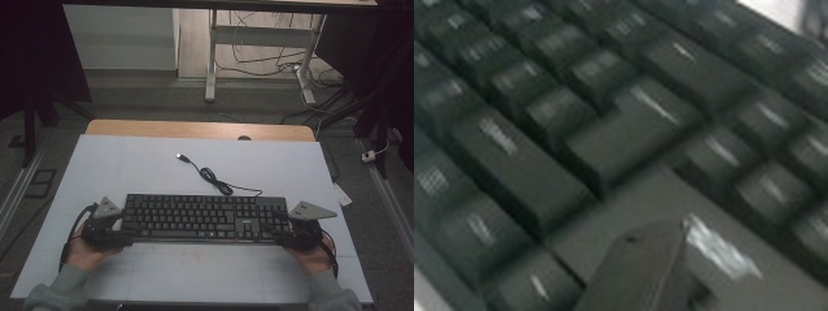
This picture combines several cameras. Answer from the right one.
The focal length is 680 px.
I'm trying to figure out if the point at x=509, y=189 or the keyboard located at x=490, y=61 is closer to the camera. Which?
the point at x=509, y=189
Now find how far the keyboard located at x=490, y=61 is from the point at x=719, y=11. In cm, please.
~7.2 cm
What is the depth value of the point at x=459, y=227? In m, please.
~0.174 m
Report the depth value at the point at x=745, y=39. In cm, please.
~21.0 cm
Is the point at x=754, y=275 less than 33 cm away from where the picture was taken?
yes
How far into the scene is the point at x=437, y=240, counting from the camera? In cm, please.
~17.6 cm
